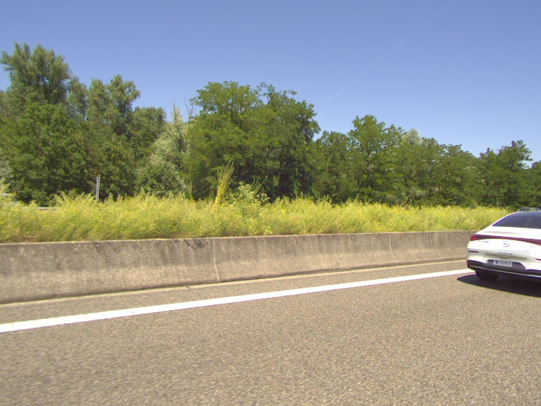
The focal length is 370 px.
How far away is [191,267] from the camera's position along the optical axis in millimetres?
6850

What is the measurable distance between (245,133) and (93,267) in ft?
94.5

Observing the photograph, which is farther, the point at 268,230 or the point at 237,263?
the point at 268,230

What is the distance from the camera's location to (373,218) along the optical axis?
11.2m

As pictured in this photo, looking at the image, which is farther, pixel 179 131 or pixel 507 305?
pixel 179 131

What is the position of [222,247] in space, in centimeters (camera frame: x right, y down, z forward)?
(-96, 84, 735)

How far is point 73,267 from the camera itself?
586cm

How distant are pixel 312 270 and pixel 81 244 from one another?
4729 mm

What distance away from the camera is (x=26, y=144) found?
41598 mm

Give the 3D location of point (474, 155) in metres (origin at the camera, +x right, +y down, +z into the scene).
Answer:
(35.00, -7.91, 66.71)

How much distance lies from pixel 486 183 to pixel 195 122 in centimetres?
4952

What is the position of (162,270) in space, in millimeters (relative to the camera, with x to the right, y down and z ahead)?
(-1933, 1162, 6569)

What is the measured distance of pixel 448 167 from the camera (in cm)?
5350

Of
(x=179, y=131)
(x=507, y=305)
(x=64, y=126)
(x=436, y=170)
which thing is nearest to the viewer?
(x=507, y=305)

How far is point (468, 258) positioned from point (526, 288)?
4.90ft

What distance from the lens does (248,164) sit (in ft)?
121

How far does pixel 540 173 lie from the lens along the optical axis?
7376 cm

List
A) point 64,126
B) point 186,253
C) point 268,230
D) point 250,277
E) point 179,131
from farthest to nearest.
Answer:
point 64,126 → point 179,131 → point 268,230 → point 250,277 → point 186,253

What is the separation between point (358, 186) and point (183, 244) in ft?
129

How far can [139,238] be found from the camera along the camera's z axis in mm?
6489

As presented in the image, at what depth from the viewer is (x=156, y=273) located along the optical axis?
6.52m

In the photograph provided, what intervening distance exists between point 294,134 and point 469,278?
31386mm

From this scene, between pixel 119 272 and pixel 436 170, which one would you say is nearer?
pixel 119 272
